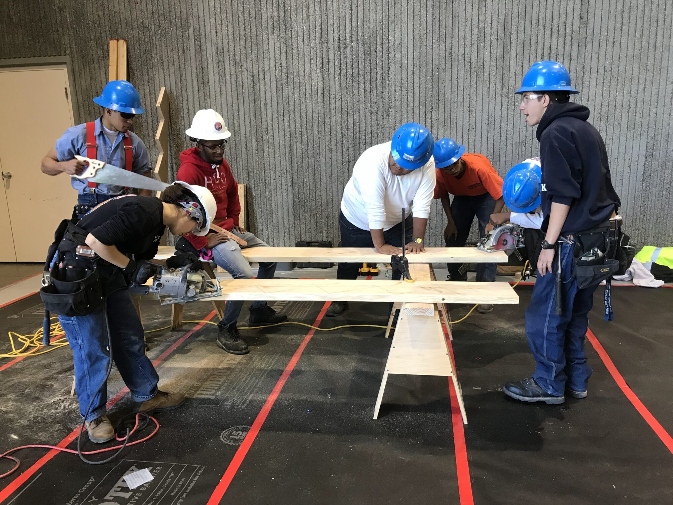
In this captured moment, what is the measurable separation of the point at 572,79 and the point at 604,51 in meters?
0.42

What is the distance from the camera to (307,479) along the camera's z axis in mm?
2434

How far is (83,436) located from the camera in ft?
9.41

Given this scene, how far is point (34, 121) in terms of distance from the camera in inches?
256

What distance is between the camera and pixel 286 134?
6129mm

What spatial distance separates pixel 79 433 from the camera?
2.67 m

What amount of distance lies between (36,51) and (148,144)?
1.85m

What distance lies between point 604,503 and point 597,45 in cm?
502

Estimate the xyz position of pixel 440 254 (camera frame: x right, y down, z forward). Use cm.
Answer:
(81, 1, 373)

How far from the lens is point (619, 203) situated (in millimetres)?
2736

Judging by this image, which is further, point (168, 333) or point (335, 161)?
point (335, 161)

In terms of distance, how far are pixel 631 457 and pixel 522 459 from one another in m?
0.58

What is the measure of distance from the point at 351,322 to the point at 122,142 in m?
2.47

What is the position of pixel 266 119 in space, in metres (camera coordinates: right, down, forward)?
(-0.89, -1.70, 6.12)

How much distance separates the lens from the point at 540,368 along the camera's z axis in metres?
3.04

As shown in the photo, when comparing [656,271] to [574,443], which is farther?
[656,271]

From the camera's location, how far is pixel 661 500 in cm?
223

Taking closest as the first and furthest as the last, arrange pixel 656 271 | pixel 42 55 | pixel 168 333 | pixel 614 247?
pixel 614 247 → pixel 168 333 → pixel 656 271 → pixel 42 55

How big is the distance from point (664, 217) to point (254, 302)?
4.90 meters

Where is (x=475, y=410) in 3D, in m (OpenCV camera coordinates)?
(0.87, 0.99, 3.00)

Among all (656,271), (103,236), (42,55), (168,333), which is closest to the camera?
(103,236)

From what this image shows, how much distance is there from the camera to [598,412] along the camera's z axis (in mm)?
2943

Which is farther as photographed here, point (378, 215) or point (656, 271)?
point (656, 271)
